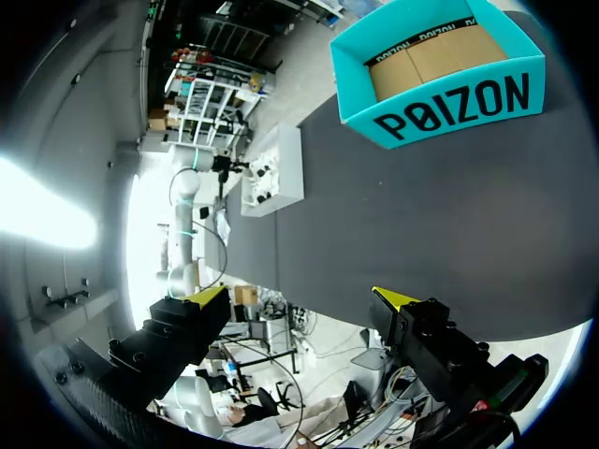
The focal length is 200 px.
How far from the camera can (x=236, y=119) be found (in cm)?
386.9

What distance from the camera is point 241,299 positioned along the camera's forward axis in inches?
112.66

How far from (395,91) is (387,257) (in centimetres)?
40.2

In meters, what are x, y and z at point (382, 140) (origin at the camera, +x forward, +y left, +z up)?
(0.372, -0.172, 0.169)

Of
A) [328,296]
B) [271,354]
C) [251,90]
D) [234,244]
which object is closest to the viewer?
[328,296]

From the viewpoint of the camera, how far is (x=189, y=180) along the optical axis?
678mm

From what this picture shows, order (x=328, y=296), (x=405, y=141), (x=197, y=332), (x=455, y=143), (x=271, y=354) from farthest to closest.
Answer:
(x=271, y=354)
(x=328, y=296)
(x=405, y=141)
(x=455, y=143)
(x=197, y=332)

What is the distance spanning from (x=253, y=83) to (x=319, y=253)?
343.1cm

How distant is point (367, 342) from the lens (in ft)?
3.850

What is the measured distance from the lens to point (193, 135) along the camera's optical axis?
4.335 m

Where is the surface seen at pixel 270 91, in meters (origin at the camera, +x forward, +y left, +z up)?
(2.985, 0.541, 2.316)

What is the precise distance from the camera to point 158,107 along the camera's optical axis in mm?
3441

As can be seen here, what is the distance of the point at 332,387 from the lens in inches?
57.03

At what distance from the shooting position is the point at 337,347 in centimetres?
148.4

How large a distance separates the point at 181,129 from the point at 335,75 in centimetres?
492.2

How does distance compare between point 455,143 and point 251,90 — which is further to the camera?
point 251,90

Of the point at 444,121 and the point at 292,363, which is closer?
the point at 444,121

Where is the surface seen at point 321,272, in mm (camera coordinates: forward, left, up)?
(589, -62, -159)

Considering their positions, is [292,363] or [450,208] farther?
[292,363]

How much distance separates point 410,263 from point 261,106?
3833 mm

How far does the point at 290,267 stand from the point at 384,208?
0.434 m

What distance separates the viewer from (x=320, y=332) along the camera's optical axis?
1.675m

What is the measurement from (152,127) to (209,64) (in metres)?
2.615
